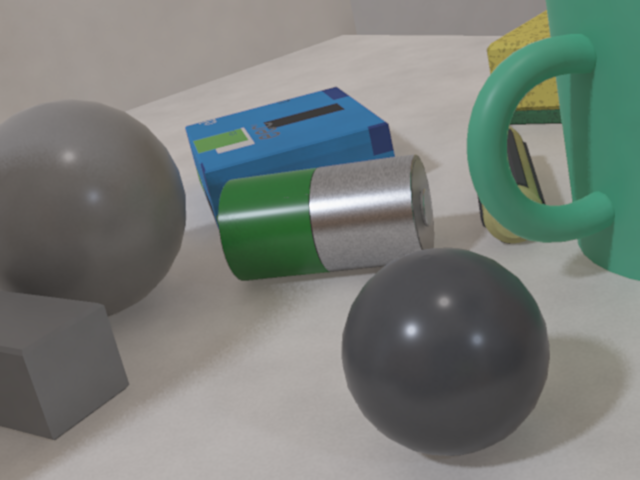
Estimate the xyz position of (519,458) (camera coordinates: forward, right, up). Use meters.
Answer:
(0.203, 0.041, -0.045)

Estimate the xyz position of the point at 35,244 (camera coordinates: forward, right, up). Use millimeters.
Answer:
(281, -80, -1)

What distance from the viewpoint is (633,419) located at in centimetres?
20.7

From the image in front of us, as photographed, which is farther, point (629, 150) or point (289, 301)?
point (289, 301)

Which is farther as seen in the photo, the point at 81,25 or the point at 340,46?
the point at 340,46

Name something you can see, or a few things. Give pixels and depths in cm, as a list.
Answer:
- ball (445, 351): 18.5 cm

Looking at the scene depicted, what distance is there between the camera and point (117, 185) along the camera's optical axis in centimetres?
28.5

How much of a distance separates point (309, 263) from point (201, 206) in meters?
0.117

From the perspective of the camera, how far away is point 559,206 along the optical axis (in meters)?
0.260

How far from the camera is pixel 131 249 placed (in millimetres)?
290

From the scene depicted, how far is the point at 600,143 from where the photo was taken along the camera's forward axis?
10.12 inches

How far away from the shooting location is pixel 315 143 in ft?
1.190

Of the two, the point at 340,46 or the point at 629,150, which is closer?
the point at 629,150

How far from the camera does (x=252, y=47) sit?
2.224 ft

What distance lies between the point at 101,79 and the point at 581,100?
418 mm

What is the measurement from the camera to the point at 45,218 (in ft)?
0.916

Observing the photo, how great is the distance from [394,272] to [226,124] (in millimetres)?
233

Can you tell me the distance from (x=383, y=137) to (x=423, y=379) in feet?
0.631
